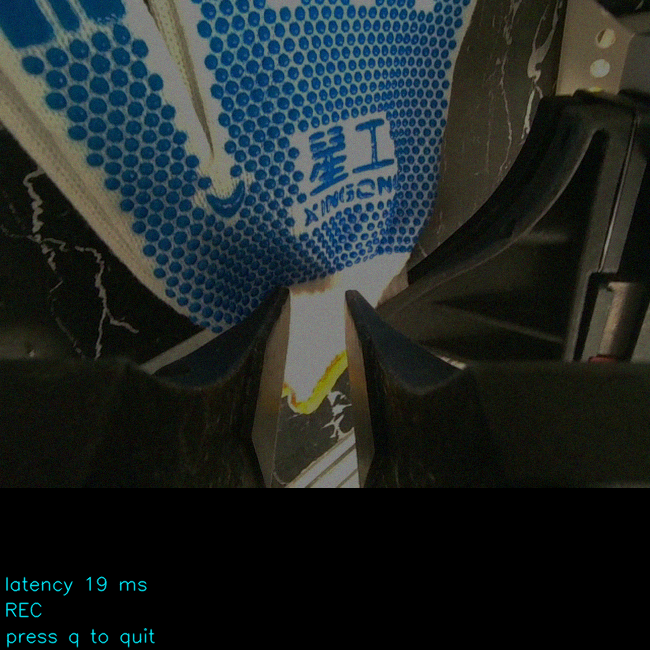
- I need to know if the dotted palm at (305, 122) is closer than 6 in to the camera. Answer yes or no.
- yes
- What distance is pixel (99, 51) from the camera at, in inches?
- 3.1 in
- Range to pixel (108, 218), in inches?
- 3.9 in
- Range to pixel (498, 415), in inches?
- 1.2 in
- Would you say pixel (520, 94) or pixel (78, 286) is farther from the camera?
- pixel (520, 94)
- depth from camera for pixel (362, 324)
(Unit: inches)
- 4.1 in
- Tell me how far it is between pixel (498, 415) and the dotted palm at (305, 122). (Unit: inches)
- 3.9 in
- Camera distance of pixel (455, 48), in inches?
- 5.5 in
